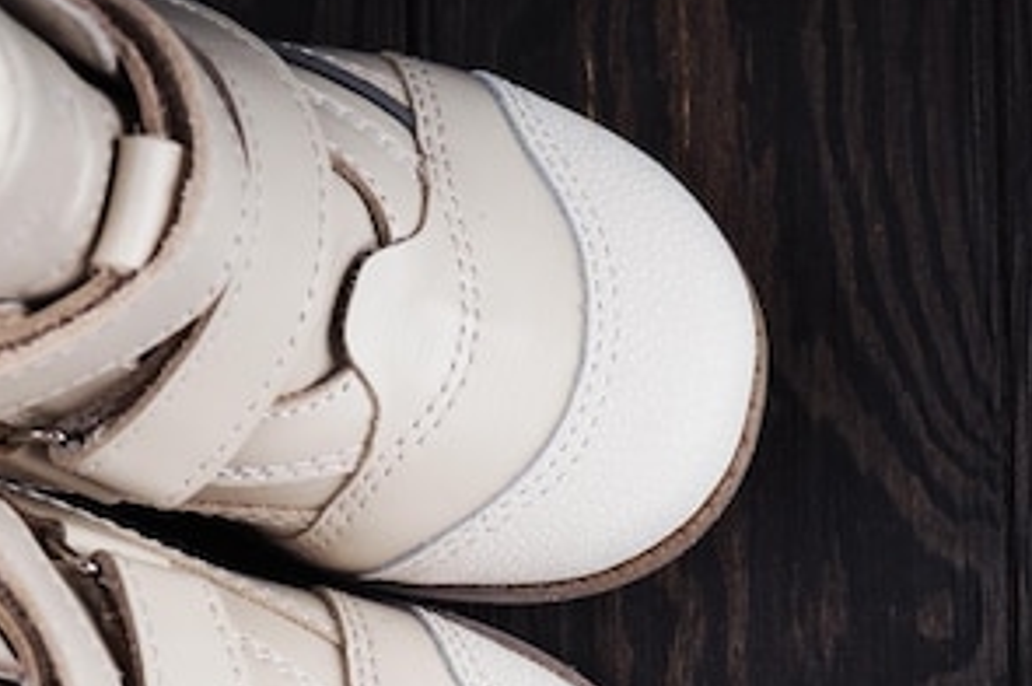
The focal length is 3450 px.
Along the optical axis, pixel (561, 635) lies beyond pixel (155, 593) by 4 inches.
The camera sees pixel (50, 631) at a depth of 19 inches.
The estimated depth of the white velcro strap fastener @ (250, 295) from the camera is 20 inches.
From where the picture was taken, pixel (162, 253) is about 19 inches away.
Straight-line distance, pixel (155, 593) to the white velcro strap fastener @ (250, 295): 2 inches.
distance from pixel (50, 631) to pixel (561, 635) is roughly 6 inches
